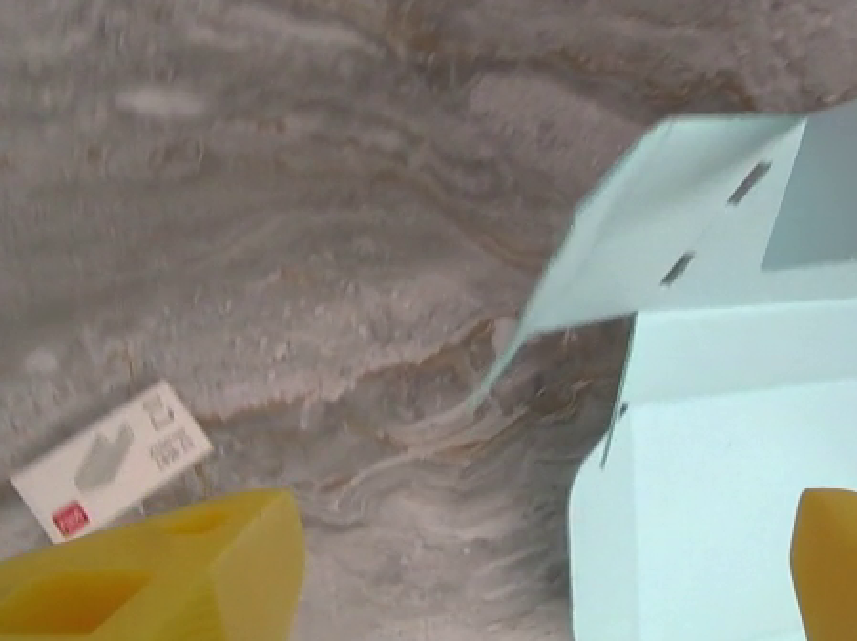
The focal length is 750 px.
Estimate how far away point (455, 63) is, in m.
0.37
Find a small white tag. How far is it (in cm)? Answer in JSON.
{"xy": [117, 462], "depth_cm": 25.3}
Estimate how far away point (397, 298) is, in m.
0.32
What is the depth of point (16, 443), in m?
0.26
